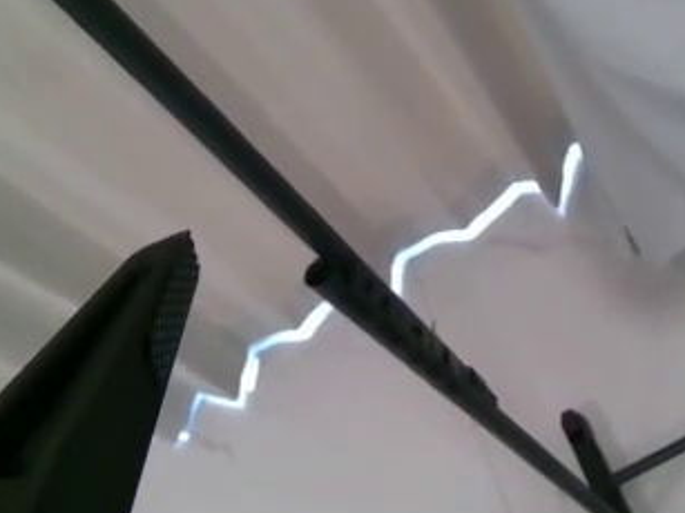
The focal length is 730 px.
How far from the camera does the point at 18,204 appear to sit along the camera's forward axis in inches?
49.75

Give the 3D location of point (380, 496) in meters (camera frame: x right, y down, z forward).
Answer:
(0.070, 0.426, 1.274)

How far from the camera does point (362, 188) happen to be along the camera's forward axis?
1.397 m

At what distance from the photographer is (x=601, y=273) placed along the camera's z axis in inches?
49.95

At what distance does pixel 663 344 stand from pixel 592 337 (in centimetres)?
12.2

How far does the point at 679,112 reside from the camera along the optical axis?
53.3 cm

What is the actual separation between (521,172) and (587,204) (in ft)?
0.470

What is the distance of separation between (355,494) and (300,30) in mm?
805

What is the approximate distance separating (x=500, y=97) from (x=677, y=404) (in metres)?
0.583

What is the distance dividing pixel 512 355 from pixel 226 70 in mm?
687

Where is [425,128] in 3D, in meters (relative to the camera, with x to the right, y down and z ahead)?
(0.154, -0.232, 1.316)

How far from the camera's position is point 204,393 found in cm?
165.2

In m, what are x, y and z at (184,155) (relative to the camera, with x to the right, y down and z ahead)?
(-0.258, -0.167, 1.237)

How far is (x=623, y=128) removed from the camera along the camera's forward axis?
1.914 ft

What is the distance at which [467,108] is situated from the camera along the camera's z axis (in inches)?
50.66

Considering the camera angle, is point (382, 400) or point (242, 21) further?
point (382, 400)

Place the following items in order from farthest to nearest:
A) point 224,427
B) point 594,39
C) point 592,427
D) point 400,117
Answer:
point 224,427 > point 400,117 > point 592,427 > point 594,39

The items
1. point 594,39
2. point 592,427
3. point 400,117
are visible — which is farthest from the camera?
point 400,117

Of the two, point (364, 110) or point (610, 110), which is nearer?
point (610, 110)

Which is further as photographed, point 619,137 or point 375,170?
point 375,170

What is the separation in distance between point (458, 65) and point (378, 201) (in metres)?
0.334

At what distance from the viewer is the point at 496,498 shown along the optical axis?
114.6 centimetres

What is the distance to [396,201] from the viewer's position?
4.709ft
